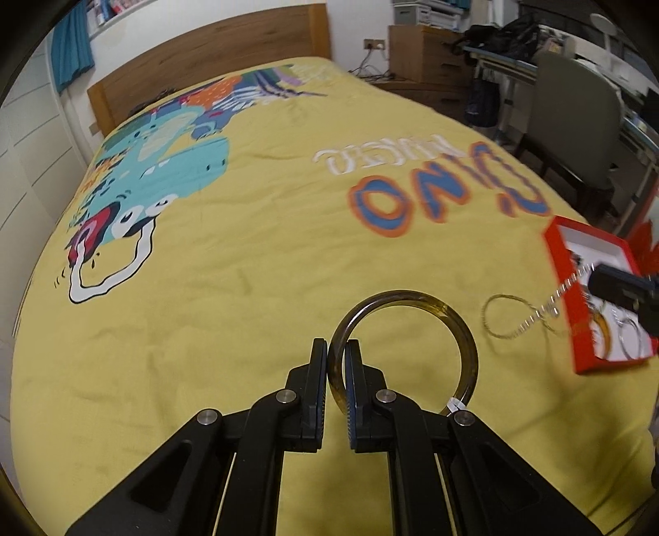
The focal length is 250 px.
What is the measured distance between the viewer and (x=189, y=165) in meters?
0.445

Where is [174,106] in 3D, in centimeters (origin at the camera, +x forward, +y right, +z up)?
(80.6, -76.0, 82.2)

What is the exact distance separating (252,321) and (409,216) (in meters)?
0.214

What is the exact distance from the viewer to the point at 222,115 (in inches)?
26.11

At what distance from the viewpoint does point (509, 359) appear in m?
0.184

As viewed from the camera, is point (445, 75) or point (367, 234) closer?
point (367, 234)

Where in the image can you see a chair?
(577, 116)

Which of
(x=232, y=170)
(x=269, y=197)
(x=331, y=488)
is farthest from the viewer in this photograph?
(x=232, y=170)

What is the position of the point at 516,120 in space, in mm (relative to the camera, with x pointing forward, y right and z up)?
(1146, 1252, 1109)

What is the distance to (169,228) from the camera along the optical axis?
0.315m

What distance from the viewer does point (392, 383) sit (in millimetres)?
184

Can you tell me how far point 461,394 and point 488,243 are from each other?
22.4cm

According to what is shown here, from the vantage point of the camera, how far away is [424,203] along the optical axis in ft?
1.002

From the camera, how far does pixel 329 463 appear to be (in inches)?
6.01

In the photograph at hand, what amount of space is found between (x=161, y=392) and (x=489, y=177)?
1.742 feet

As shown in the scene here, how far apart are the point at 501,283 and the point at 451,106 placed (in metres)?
1.743

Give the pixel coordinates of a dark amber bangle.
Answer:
(473,359)

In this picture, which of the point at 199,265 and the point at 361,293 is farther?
the point at 199,265

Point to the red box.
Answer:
(571, 290)

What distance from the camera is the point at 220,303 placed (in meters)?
0.237
